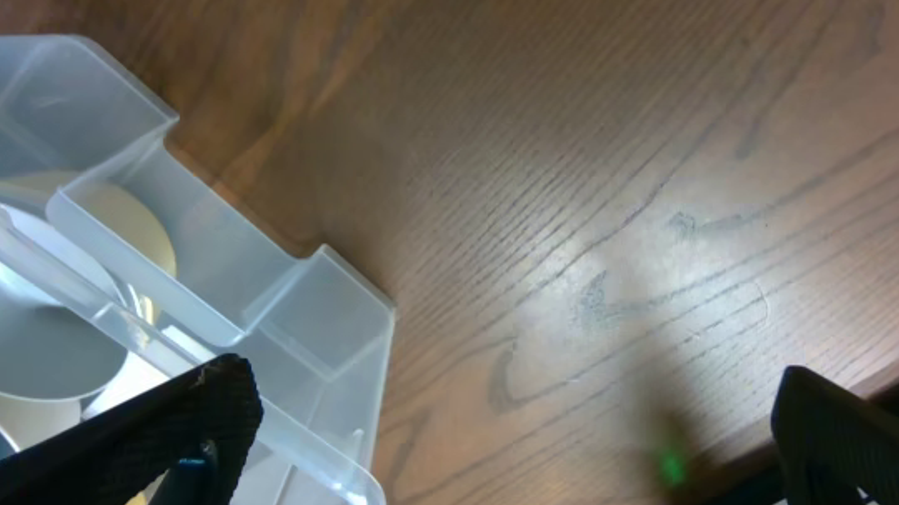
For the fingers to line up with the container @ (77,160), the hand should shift 24.2 cm to the left.
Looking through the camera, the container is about 29.8 cm away.
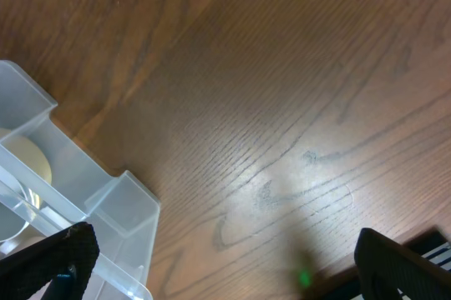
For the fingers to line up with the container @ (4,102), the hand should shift 23.4 cm to the left.
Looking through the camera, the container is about 28.6 cm away.
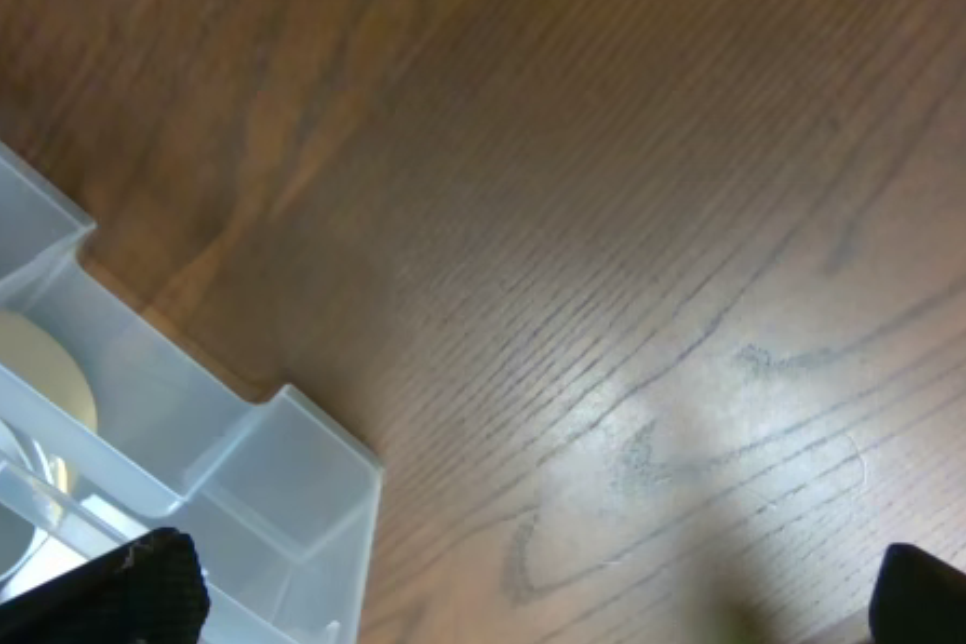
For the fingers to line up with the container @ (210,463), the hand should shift 15.4 cm to the left.
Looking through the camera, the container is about 33.6 cm away.
